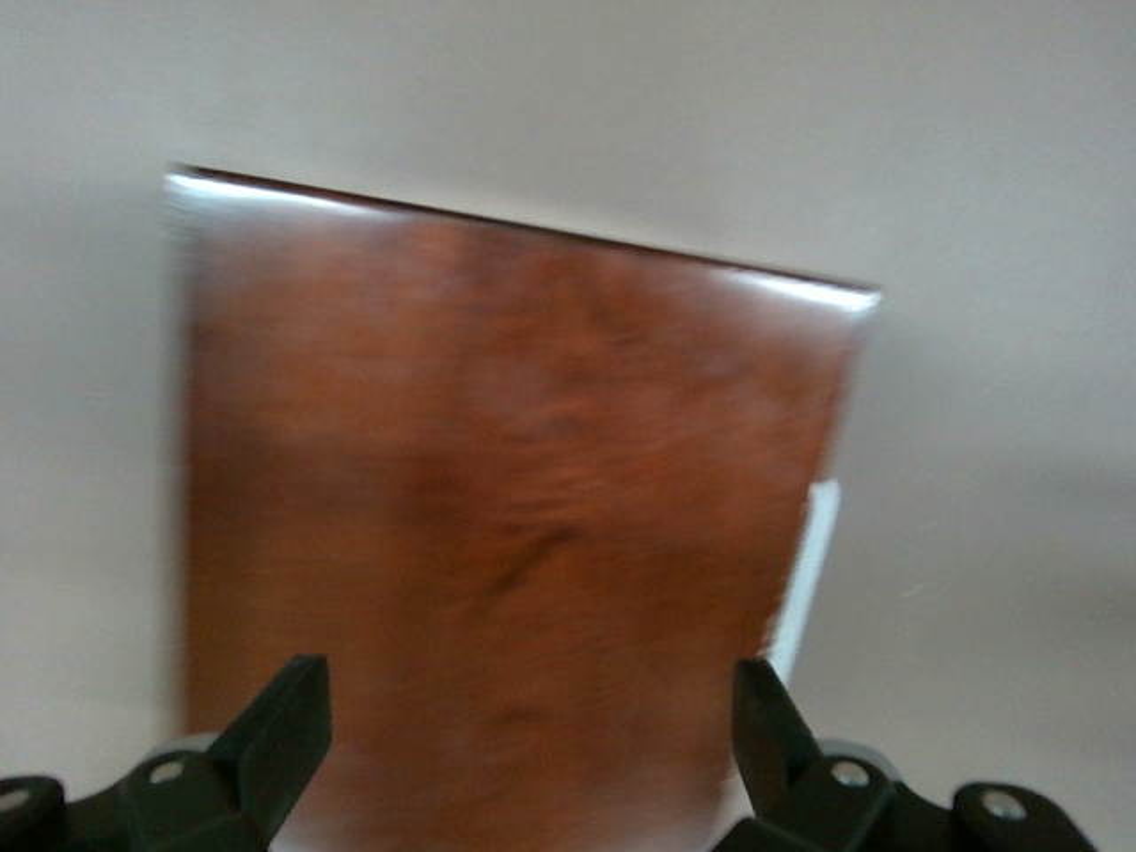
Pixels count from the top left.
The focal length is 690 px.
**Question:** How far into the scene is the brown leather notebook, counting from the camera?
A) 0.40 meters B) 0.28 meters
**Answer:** B) 0.28 meters

